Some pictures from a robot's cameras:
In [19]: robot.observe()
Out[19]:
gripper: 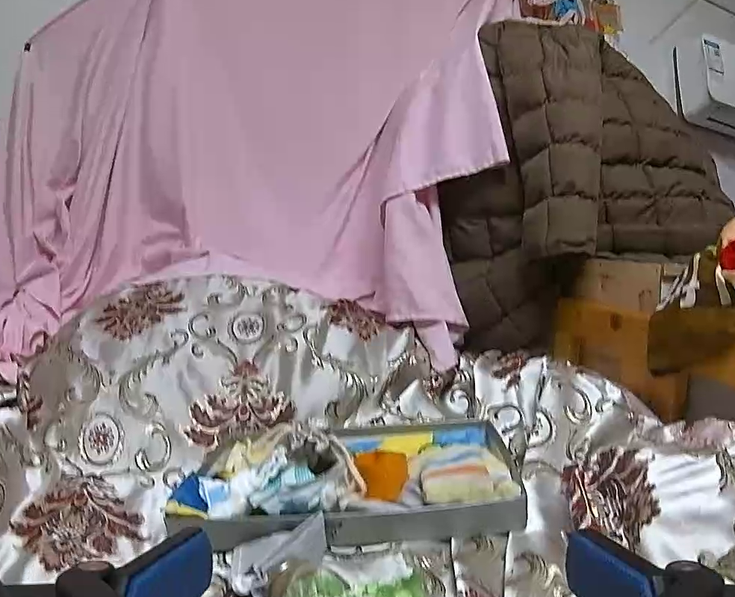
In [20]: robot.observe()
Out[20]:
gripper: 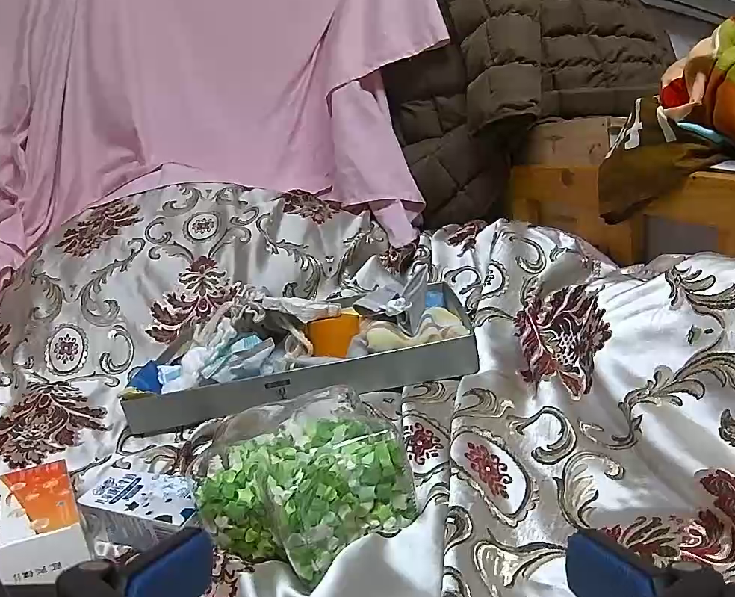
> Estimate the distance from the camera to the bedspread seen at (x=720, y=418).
11.6 in, roughly.
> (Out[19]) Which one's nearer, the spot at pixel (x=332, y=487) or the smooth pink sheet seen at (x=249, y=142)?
It's the spot at pixel (x=332, y=487).
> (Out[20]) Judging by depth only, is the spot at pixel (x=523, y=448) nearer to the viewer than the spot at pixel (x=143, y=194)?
yes
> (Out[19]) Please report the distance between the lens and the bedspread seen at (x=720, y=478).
Around 14.1 in.
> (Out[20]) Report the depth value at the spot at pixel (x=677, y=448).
Approximately 11.4 in.
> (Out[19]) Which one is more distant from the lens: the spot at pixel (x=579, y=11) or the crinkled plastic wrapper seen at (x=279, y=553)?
The farther one is the spot at pixel (x=579, y=11).
